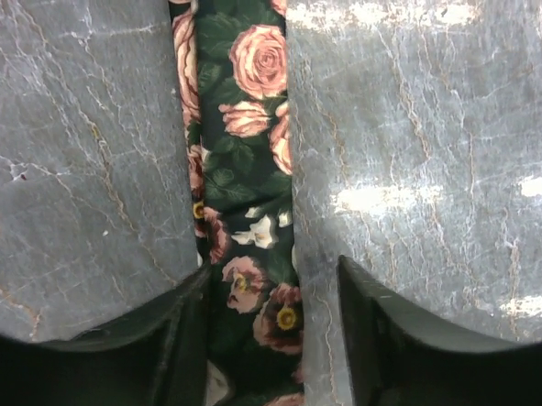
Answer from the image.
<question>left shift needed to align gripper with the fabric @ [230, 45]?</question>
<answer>Yes.</answer>
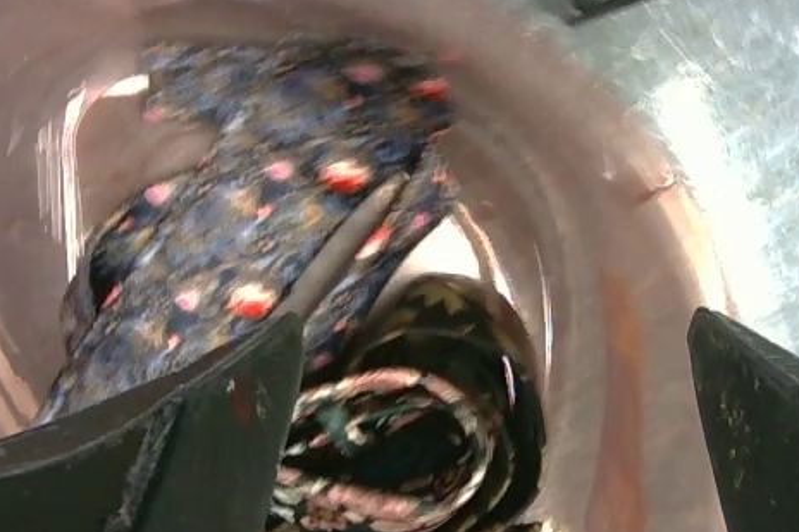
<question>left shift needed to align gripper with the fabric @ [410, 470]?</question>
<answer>Yes.</answer>
